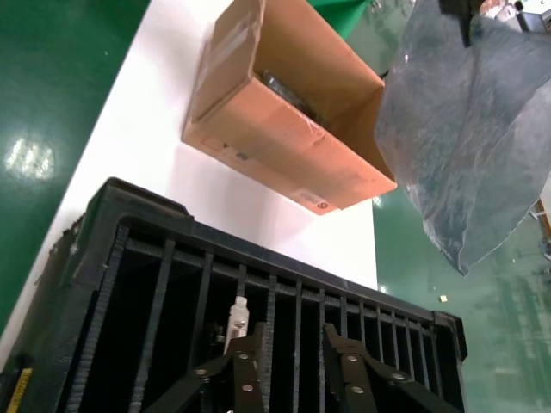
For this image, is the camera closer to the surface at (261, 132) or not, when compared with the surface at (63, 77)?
Yes
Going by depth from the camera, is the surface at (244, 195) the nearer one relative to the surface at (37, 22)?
Yes
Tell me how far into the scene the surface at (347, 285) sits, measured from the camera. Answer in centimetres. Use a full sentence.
From the viewpoint of this photo, the surface at (347, 285) is 40.1 cm away.
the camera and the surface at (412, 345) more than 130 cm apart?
No
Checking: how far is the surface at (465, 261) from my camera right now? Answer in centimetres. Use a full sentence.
Relative to the camera, the surface at (465, 261) sits at a depth of 24.9 cm.
